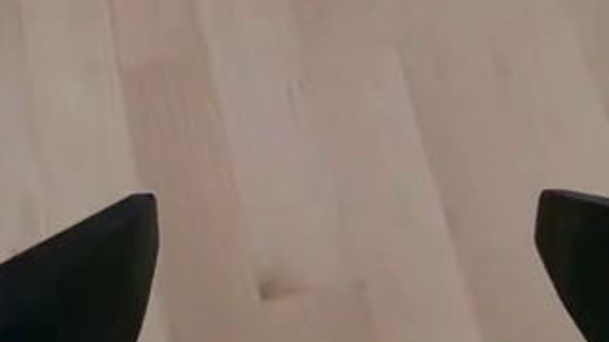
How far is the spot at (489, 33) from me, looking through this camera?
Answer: Roughly 318 millimeters.
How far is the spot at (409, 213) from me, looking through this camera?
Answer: Roughly 304 millimeters.
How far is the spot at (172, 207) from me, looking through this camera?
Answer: Roughly 306 millimeters.
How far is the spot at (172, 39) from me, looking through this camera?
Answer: Roughly 320 millimeters.
